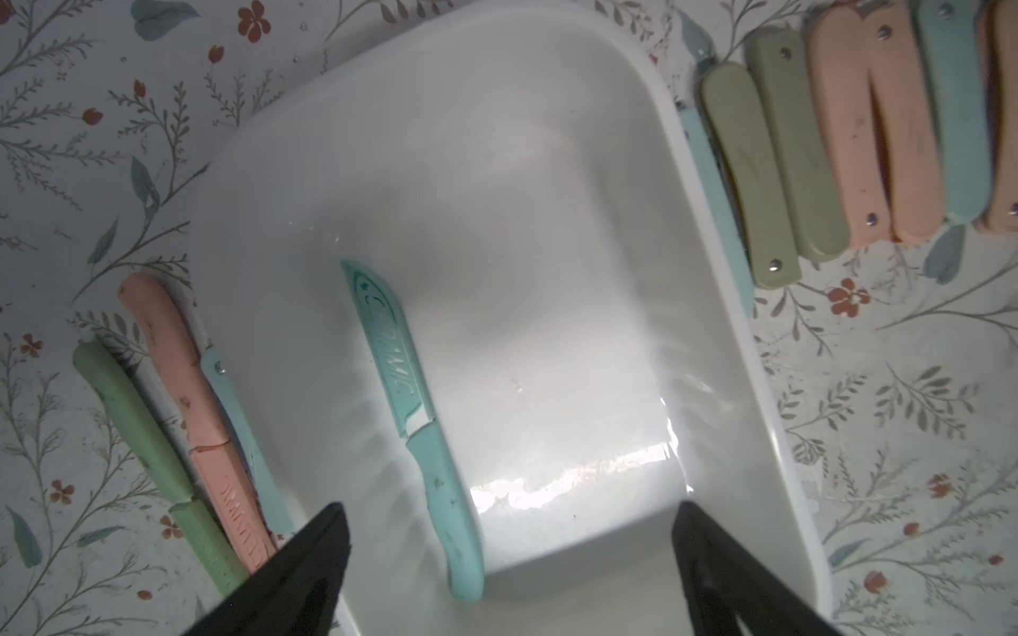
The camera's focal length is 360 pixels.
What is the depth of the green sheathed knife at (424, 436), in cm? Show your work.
Physical size ~ 16.1 cm
Edge pixels: (369, 270), (479, 600)
Size in the image = sqrt((479 - 369)**2 + (600 - 270)**2) = 348 px
Depth = focal length * physical size / size in the image = 360 * 16.1 / 348 = 16.7 cm
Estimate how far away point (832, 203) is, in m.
0.160
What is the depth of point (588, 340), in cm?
17.5
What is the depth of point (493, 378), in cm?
17.8
